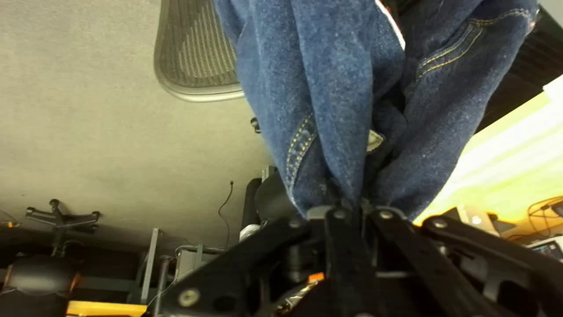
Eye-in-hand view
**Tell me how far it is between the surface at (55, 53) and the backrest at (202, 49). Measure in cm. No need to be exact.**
Approx. 153 cm

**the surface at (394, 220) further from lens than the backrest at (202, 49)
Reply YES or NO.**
NO

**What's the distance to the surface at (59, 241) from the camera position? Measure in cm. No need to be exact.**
Approx. 338 cm

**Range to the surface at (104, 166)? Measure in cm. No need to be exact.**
Approx. 249 cm

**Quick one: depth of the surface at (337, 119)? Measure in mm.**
Approx. 146 mm

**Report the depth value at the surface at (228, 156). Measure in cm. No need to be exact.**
Approx. 240 cm

